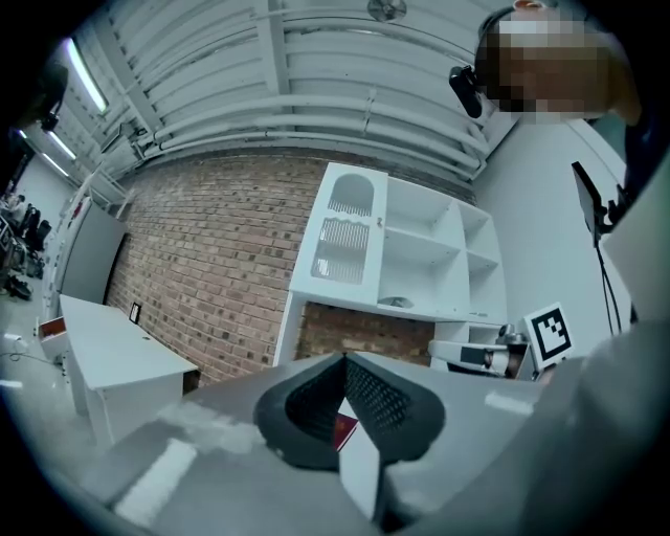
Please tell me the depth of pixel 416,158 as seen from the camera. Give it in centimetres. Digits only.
113.0
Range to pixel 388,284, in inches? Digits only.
30.7
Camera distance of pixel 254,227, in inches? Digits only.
35.8
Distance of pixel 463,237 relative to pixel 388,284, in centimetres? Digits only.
43.2
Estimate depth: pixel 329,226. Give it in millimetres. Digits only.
589
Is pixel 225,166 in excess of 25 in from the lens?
yes
